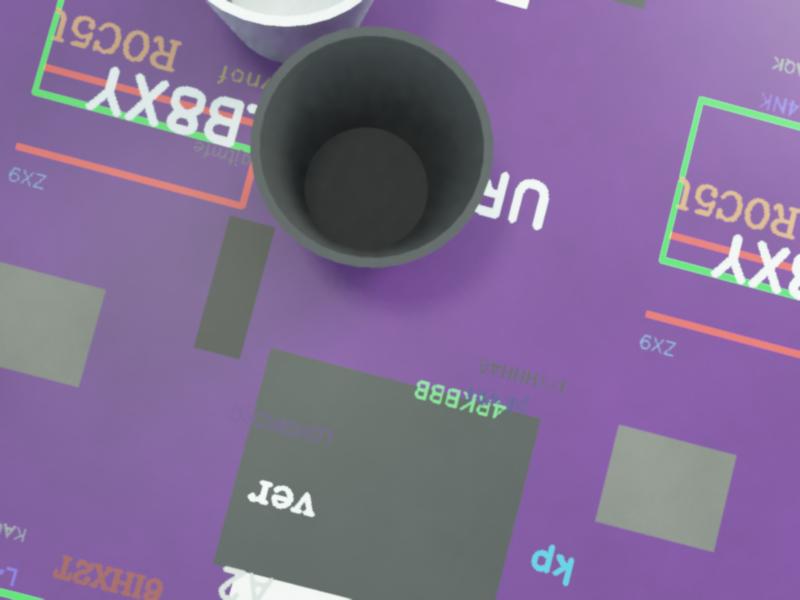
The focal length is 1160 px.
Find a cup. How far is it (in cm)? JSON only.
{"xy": [371, 147], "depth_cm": 44.7}
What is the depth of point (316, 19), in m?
0.363
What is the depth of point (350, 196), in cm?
44.6
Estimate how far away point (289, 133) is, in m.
0.400
